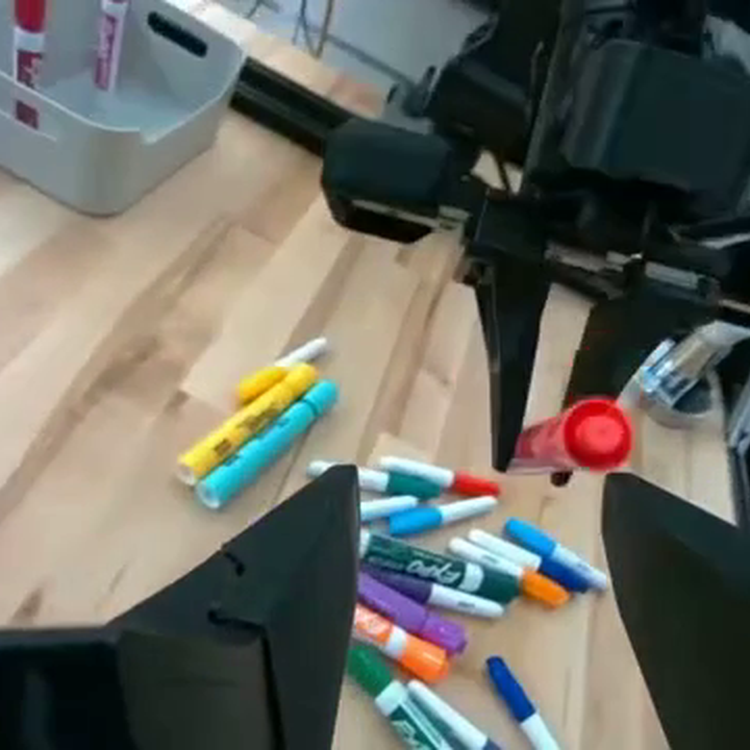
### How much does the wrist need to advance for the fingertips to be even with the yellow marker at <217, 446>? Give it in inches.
About 10.3 inches along the axis.

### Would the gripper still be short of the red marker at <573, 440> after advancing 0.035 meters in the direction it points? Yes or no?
yes

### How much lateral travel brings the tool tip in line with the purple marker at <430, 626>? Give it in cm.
Roughly 1.0 centimeters left for the purple marker at <430, 626>.

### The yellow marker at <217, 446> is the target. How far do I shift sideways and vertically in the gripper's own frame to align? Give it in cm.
To line the gripper up with the yellow marker at <217, 446> in its own frame, it should move 13.5 centimeters left and 11.5 centimeters down.

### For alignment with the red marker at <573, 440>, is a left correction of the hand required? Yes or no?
no

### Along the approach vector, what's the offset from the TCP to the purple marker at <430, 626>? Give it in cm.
Roughly 21.7 centimeters.

